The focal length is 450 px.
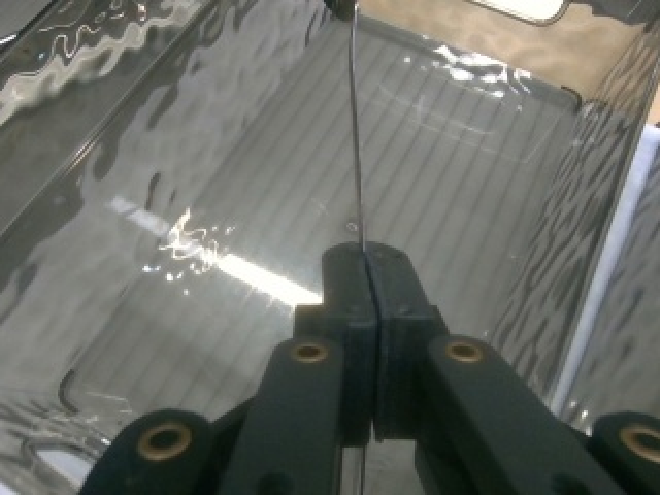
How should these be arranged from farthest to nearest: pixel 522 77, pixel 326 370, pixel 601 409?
pixel 522 77 → pixel 601 409 → pixel 326 370

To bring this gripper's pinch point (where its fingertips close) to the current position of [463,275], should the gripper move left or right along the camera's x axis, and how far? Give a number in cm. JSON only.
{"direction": "right", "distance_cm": 5.3}

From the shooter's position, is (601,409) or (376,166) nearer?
(601,409)

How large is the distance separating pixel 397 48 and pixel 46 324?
0.220 m

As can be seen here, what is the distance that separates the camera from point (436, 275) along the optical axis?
20.2 centimetres

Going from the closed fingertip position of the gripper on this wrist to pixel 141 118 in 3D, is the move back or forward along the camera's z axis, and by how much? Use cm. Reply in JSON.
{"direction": "forward", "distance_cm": 4.4}

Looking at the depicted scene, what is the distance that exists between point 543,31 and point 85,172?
0.218m

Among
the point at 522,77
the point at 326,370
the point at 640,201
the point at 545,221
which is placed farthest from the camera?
the point at 522,77

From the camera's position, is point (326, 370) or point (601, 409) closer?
point (326, 370)

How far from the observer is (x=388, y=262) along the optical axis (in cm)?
10.3

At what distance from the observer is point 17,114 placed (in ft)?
0.545

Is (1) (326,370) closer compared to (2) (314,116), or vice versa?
(1) (326,370)

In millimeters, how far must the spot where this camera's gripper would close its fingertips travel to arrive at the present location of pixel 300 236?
99

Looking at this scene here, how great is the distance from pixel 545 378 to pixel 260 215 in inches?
5.50

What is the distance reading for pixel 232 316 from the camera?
19.4 centimetres

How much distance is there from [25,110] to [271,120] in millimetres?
109

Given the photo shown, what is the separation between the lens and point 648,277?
16.9 centimetres

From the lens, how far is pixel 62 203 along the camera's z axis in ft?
0.460

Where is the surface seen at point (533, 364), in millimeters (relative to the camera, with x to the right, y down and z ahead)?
(58, 33, 128)

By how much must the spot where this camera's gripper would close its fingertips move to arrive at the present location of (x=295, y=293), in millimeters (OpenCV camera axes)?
(-22, 14, 85)

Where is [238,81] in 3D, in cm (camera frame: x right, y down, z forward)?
(-4.2, -7.6, 20.4)

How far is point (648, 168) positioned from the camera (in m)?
0.227

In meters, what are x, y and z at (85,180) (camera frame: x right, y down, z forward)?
(-0.080, -0.022, 0.145)

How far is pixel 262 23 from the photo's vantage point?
7.90 inches

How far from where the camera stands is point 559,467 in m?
0.049

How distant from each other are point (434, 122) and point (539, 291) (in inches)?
4.44

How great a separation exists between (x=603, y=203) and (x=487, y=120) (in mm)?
112
